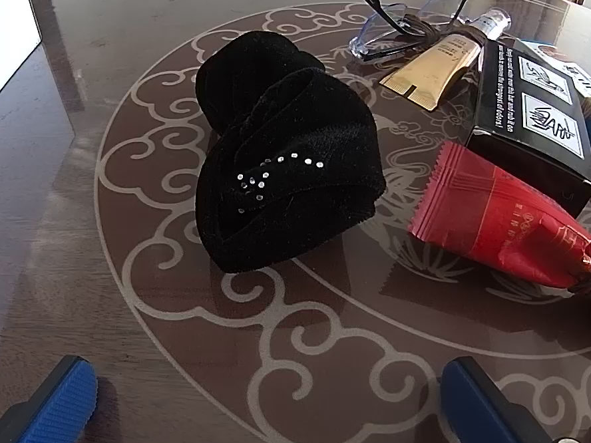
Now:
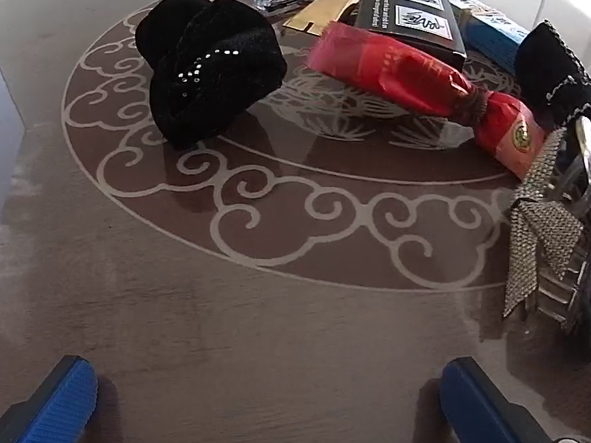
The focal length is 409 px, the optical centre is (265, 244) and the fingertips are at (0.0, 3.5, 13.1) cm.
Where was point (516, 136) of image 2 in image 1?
out of view
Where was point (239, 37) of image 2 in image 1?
[327, 136]
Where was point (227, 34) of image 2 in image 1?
[311, 127]
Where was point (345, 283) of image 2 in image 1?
out of view
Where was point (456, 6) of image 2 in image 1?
[582, 95]
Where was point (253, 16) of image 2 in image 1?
[348, 100]
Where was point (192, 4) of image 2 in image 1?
[272, 54]
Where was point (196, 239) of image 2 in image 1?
[227, 400]
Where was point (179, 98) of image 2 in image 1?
[233, 214]
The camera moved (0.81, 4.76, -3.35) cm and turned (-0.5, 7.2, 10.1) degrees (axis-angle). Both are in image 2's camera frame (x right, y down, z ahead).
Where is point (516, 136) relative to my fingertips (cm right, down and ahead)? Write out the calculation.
Match in image 1: out of view, so can't triangulate
Depth by eye ≈ 14.8 cm
Right of the camera ≈ 10.8 cm
Down from the camera ≈ -4.7 cm
Offset = (right, down, depth) - fingertips = (10.8, -4.7, 14.8) - (0.0, 3.5, 13.1) = (10.8, -8.2, 1.7) cm
Between the fingers? no
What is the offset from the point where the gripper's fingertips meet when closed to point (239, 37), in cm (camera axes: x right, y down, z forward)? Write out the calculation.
Match in image 1: (327, 136)
Lens distortion: too large to triangulate
Depth by eye ≈ 14.6 cm
Right of the camera ≈ -1.0 cm
Down from the camera ≈ -8.1 cm
Offset = (right, down, depth) - fingertips = (-1.0, -8.1, 14.6) - (0.0, 3.5, 13.1) = (-1.0, -11.6, 1.5) cm
Between the fingers? no
